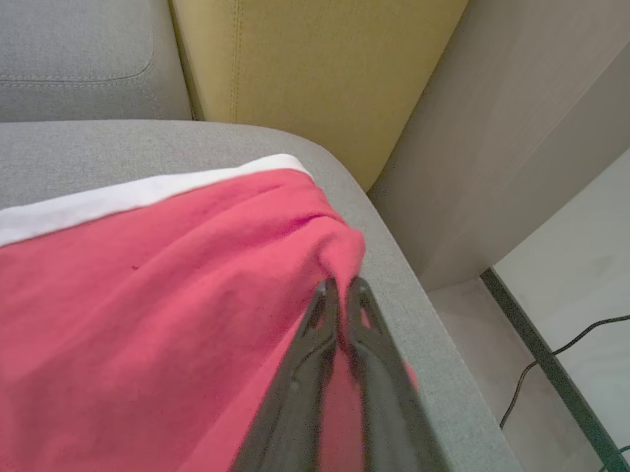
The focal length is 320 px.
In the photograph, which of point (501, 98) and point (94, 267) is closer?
point (94, 267)

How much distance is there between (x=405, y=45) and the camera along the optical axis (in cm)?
40.9

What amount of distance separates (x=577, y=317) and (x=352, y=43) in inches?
24.74

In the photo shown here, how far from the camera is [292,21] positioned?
1.151 feet

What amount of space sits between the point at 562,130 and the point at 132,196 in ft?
1.444

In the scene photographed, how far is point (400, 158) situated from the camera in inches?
23.89

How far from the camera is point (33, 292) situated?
0.530 ft

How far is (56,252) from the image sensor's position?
7.12 inches

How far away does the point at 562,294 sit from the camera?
59.6 centimetres

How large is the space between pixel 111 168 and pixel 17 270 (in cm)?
10.4

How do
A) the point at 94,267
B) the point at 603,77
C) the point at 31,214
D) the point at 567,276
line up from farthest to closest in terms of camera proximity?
the point at 567,276
the point at 603,77
the point at 31,214
the point at 94,267

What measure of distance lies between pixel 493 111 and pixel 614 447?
0.643 metres

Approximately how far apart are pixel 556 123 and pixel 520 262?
41.3 centimetres

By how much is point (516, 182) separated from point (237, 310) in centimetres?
42.8

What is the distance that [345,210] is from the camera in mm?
292

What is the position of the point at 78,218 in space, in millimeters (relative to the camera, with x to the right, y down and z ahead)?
(-139, -10, 199)

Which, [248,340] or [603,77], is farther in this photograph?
[603,77]

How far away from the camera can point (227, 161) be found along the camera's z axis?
29.0 centimetres

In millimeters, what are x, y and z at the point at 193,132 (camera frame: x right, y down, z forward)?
(-112, -95, 314)

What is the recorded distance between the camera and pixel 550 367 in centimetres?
61.3

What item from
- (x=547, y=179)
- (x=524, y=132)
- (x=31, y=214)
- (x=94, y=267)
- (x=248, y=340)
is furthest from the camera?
(x=547, y=179)

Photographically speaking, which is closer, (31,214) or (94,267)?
(94,267)

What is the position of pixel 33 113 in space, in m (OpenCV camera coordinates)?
(-0.290, -0.127, 0.353)
